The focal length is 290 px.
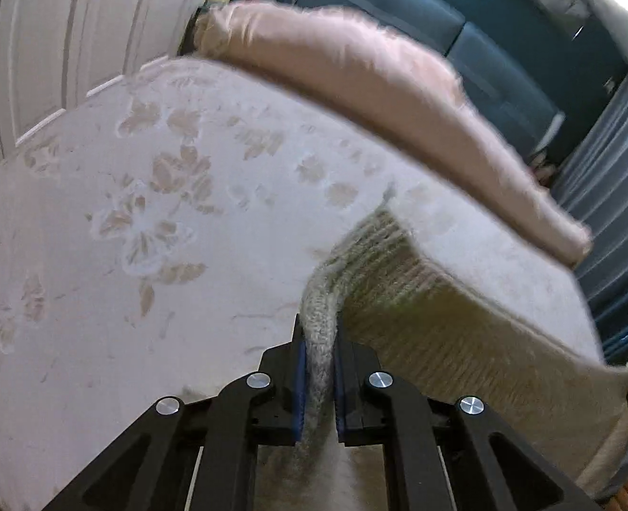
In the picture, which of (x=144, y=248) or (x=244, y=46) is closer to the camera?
(x=144, y=248)

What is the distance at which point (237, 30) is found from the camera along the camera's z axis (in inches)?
20.96

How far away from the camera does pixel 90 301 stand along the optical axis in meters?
0.187

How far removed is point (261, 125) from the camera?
46.4 centimetres

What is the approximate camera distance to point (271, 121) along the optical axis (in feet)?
1.594

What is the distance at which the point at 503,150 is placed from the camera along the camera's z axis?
2.380ft

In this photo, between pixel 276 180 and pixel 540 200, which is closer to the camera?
pixel 276 180

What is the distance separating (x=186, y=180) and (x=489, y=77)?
72.63 inches

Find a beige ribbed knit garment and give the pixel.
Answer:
[440, 311]

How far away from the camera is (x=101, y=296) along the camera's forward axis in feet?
0.641

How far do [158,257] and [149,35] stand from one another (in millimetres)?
1380

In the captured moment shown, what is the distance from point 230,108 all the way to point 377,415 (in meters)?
0.513

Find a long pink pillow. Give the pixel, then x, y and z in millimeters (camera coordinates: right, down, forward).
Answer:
(368,87), at (132, -409, 626)

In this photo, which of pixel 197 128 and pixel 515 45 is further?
pixel 515 45

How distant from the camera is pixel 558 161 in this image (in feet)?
5.405

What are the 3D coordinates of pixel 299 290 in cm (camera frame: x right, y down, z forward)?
(-1.5, 3.6, 29.9)

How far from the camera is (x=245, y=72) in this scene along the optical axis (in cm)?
58.9

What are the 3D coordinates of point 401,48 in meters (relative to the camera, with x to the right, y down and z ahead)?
(0.401, -0.960, 1.074)

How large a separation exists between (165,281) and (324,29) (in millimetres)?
692

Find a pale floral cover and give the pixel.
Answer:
(130, 197)
